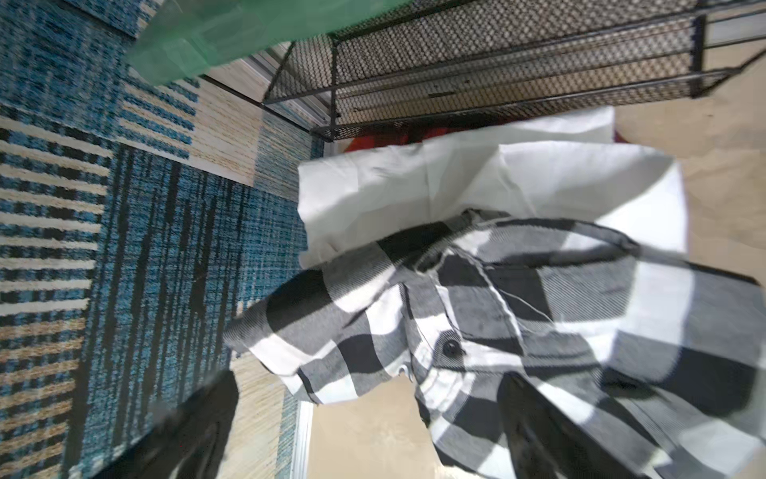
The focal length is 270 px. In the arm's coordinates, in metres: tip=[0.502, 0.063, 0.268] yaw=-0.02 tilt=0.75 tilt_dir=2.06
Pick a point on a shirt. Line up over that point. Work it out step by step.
Shirt: pixel (538, 331)
Going straight down, the gripper lands at: (441, 329)
Gap right in the image: about 0.063 m
Gap up in the image: about 0.006 m
Image right, in the arm's axes = (cos(yaw), sin(yaw)) = (cos(-0.02), sin(-0.02)) = (1.000, -0.020)
Image up, in the arm's axes = (-sin(yaw), cos(yaw)) = (0.020, 1.000)
Move = gap right * image right + gap up * image up = 0.063 * (1.000, -0.020) + 0.006 * (0.020, 1.000) = (0.063, 0.005) m
Target = tip + move = (0.502, 0.063) + (0.063, 0.005) = (0.565, 0.068) m
Length of the move = sqrt(0.063^2 + 0.005^2) = 0.063 m
Already lined up (within 0.02 m)? 0.063 >= 0.02, so no
